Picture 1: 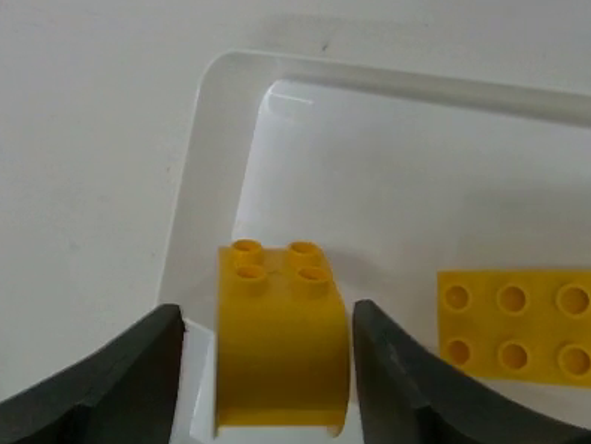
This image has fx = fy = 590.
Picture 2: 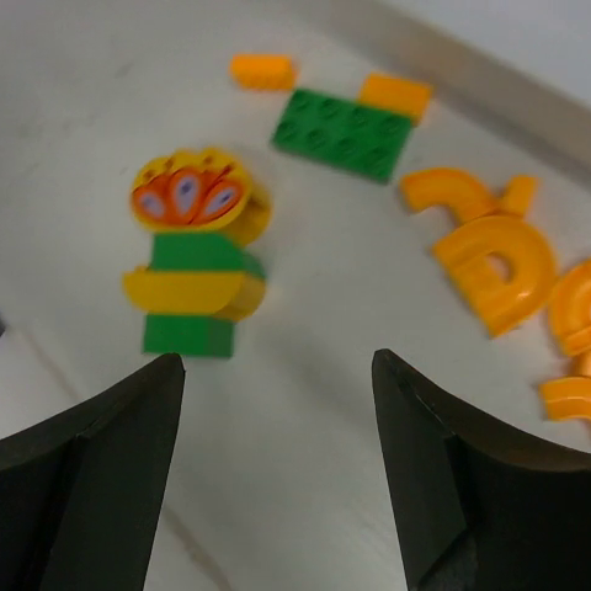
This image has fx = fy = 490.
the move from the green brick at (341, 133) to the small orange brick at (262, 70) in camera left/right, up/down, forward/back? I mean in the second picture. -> 0.038 metres to the left, 0.036 metres up, 0.013 metres forward
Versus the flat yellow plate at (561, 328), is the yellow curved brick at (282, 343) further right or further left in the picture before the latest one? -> left
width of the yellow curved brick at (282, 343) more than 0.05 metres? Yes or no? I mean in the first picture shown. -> no
